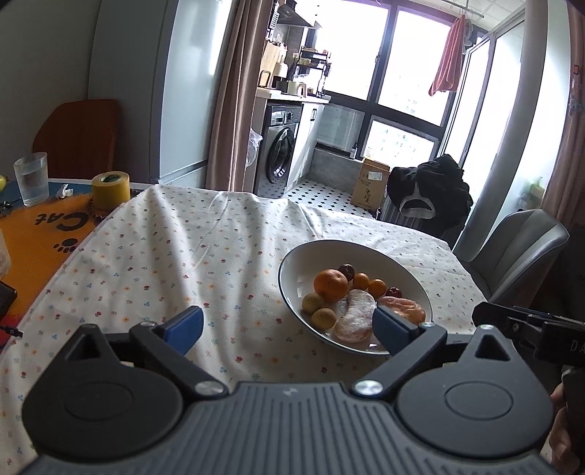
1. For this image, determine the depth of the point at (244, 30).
0.933 metres
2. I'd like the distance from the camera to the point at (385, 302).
0.339 metres
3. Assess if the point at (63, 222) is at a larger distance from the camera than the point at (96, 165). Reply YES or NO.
NO
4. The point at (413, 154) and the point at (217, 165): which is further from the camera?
the point at (413, 154)
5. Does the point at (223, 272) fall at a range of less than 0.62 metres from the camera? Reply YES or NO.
YES
